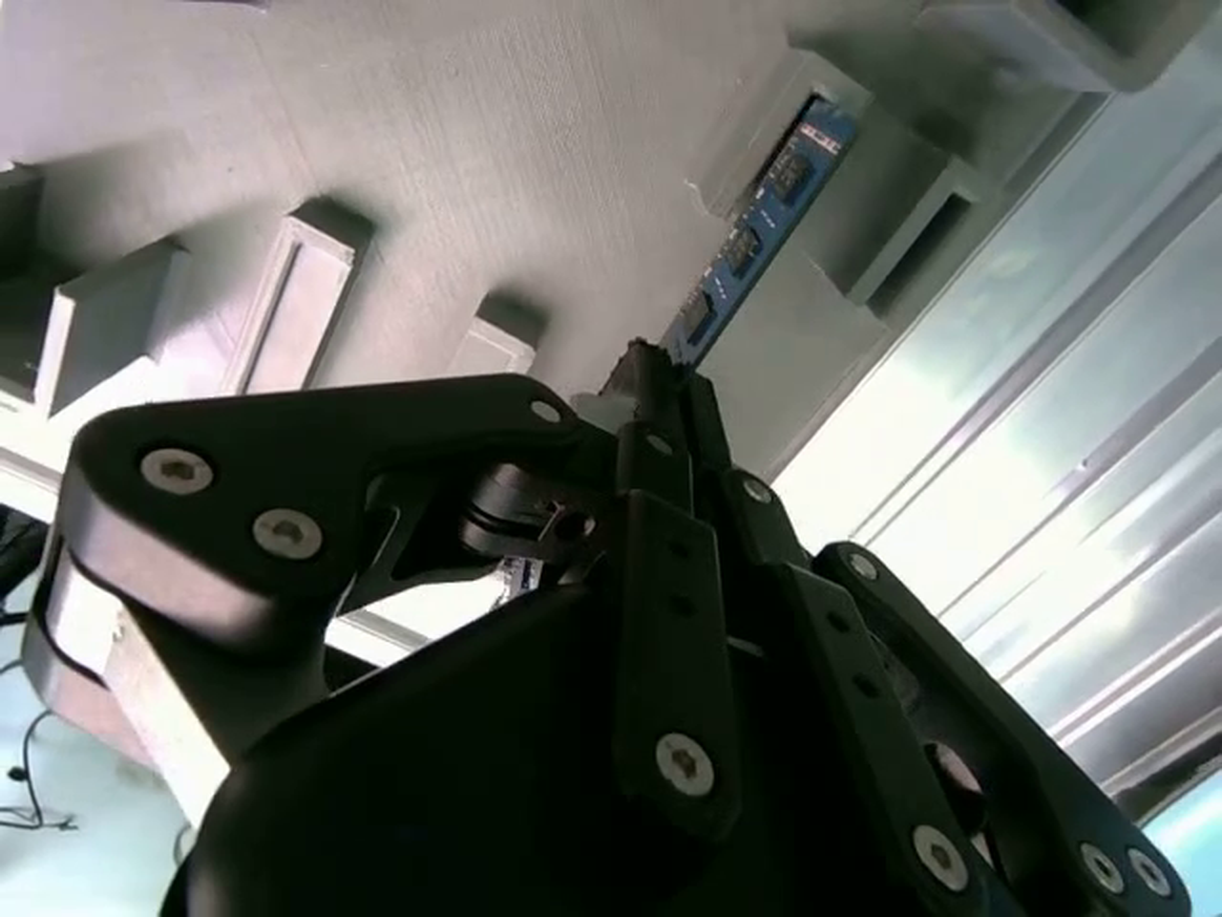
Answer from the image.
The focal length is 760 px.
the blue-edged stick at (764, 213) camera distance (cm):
15
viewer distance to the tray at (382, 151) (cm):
17
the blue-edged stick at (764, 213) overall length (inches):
2
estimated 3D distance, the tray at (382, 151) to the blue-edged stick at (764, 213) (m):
0.09
